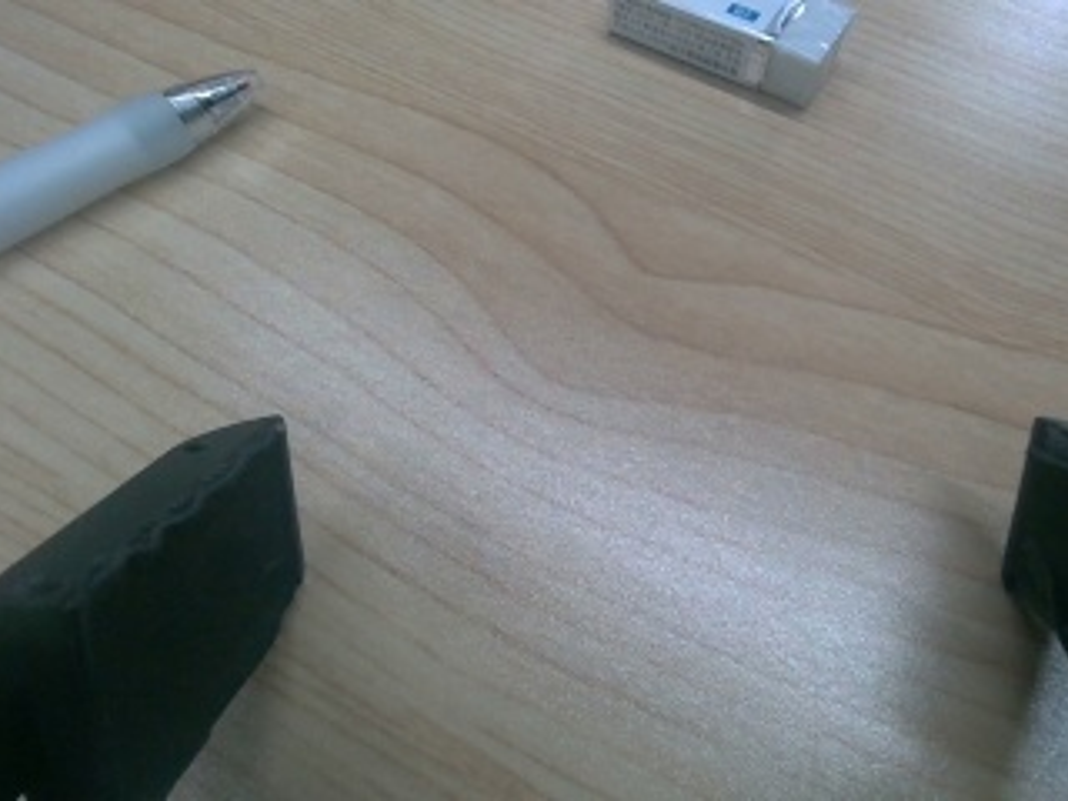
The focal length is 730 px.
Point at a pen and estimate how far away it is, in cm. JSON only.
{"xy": [45, 165], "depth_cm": 11.8}
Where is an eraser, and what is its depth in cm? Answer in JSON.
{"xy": [732, 35], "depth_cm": 13.1}
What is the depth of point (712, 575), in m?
0.097
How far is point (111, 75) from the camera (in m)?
0.141
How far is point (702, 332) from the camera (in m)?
0.114
